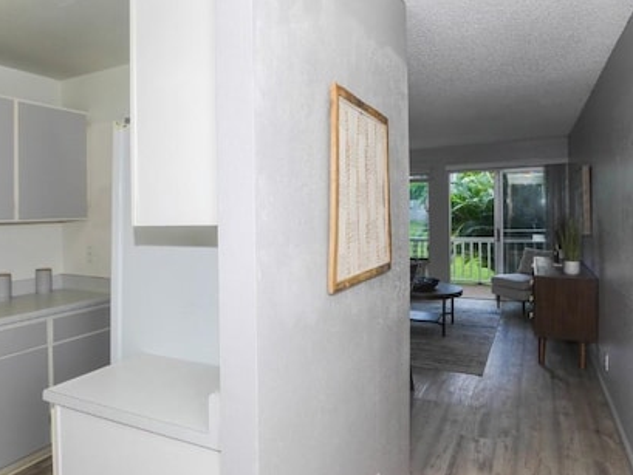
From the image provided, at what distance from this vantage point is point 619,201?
3.25 m

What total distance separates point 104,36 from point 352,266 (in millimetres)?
2157

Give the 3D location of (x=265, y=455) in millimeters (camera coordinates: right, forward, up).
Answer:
(-128, 1191, -520)

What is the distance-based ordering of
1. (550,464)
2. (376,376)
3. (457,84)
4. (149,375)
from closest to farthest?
(149,375)
(376,376)
(550,464)
(457,84)

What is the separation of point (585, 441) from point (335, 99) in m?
2.80

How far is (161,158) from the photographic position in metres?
1.30

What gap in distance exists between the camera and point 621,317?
327 cm

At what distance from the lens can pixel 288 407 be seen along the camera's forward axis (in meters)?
1.30

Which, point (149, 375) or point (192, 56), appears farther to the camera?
point (149, 375)

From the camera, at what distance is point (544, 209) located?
25.3 feet

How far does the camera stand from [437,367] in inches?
175

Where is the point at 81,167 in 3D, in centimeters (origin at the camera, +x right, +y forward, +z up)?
(-169, 328, 50)

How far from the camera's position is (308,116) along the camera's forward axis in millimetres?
1361

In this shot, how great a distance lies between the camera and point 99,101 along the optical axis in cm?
338

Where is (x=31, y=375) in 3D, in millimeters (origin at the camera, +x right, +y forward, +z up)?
(-1634, 2663, -788)

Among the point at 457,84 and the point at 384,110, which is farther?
the point at 457,84

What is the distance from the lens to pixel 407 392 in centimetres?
255

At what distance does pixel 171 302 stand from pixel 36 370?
59.7 inches

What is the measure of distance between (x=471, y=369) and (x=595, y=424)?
112 cm

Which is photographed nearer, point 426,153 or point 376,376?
point 376,376

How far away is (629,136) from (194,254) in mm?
2526

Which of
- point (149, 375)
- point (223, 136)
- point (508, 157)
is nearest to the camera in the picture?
point (223, 136)

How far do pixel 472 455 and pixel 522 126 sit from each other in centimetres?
421
